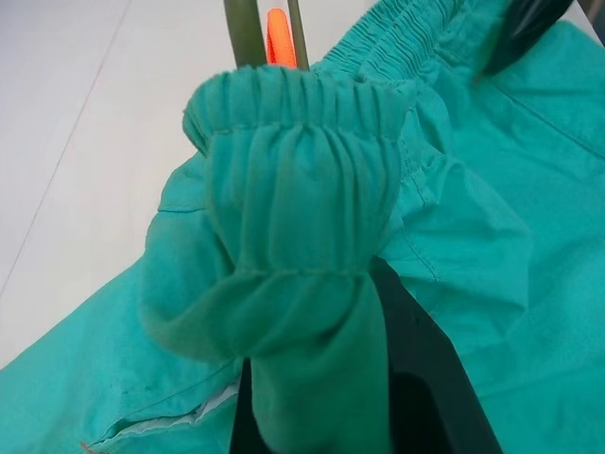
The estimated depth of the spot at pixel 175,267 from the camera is 6.3 cm.
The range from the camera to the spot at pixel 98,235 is 24.8 cm.
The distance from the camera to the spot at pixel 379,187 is 6.1 cm.
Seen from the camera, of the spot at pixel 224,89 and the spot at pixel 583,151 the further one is the spot at pixel 583,151.
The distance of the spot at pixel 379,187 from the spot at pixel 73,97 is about 36.7 cm.
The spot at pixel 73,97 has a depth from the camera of 33.4 cm.
